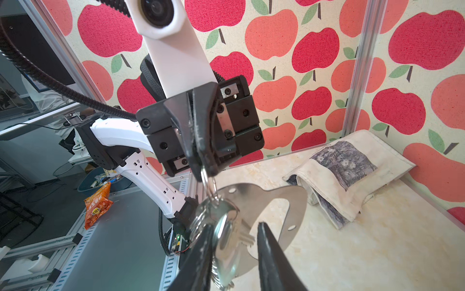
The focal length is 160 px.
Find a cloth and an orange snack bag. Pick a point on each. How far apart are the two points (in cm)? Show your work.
Cloth: at (356, 164), depth ~ 57.0 cm
Orange snack bag: at (97, 202), depth ~ 68.8 cm
Gap across the image ~ 102.0 cm
Depth gap = 68.8 - 57.0 = 11.8 cm
Straight-line distance = sqrt(gap across the image**2 + depth gap**2) = sqrt(102.0**2 + 11.8**2) = 102.7 cm
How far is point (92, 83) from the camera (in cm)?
58.7
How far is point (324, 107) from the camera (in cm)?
73.9
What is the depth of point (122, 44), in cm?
53.6
